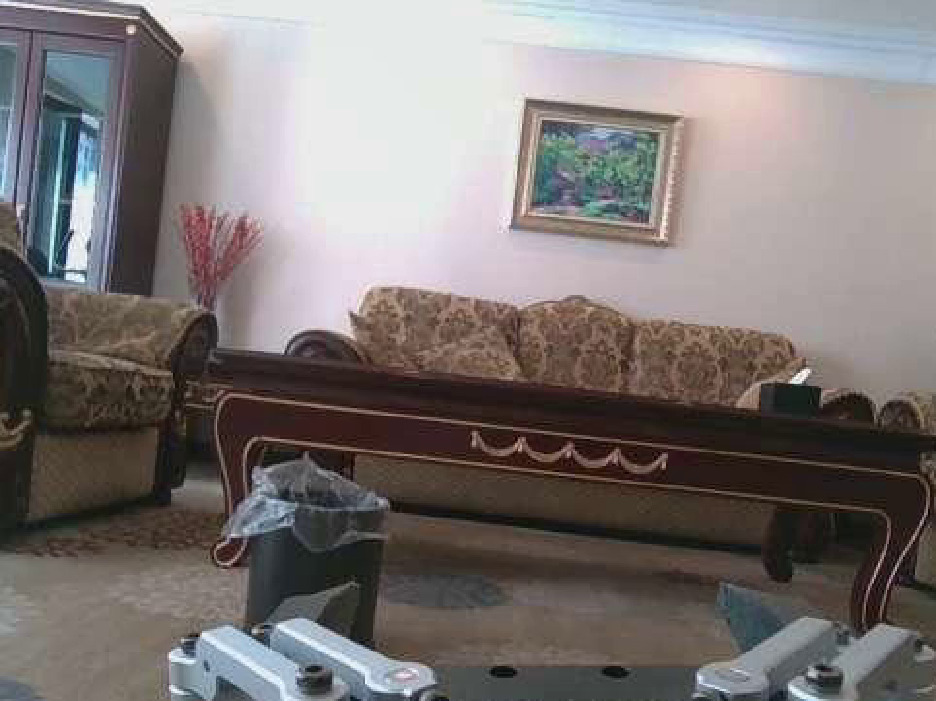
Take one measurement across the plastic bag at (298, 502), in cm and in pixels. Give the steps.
Real span ≈ 22.0 cm
Endpoints: (249, 495), (385, 516)
Apparent span = sqrt((385 - 249)^2 + (516 - 495)^2) = 138 px
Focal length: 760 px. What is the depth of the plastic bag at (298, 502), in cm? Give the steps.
Distance from the camera = focal length * real span / apparent span = 760 * 22.0 / 138 = 121.2 cm
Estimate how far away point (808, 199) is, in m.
3.806
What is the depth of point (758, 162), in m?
3.811
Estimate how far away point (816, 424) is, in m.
1.698
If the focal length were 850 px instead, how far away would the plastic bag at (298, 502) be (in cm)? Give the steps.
Distance from the camera = focal length * real span / apparent span = 850 * 22.0 / 138 = 135.5 cm
